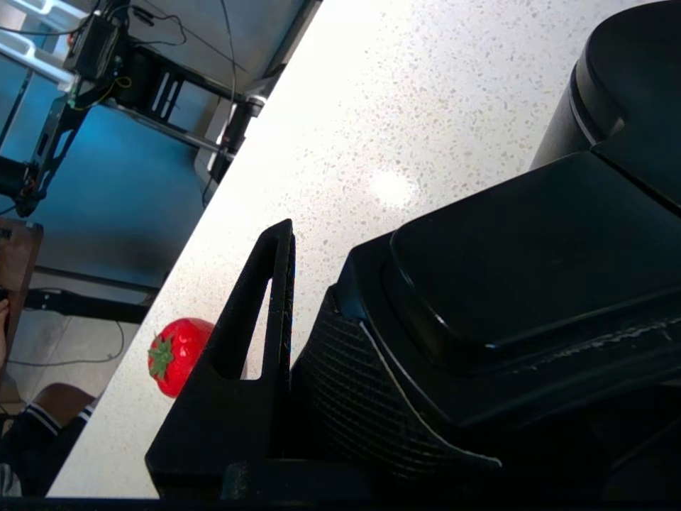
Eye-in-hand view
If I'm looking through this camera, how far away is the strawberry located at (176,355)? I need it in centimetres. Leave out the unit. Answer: 40.9
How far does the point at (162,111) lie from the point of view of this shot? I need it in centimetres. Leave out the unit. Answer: 116.7
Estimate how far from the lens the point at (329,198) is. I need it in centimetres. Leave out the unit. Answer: 43.4
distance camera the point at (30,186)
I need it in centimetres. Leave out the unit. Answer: 103.3
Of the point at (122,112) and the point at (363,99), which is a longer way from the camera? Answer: point at (122,112)
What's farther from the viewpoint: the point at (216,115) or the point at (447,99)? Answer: point at (216,115)
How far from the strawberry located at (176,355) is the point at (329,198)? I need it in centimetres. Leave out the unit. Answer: 20.1
